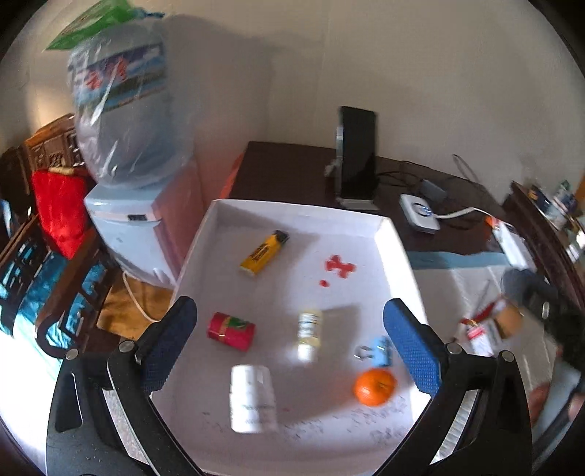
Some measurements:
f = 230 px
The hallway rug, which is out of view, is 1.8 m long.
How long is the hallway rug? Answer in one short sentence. The hallway rug is 1.8 m long.
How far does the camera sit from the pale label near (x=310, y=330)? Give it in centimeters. 20.4 cm
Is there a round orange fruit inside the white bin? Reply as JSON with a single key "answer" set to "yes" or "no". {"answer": "yes"}
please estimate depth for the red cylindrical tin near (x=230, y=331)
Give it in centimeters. 18.7 cm
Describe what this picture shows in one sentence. A gripper's dark fingers reach in over a white bin holding several small items, with a dark table, a large water jug and a wooden chair behind it.
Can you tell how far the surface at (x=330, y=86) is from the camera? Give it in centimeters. 46.9 cm
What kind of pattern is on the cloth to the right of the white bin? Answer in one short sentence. The cloth has a dark spotted pattern that looks like leopard print.
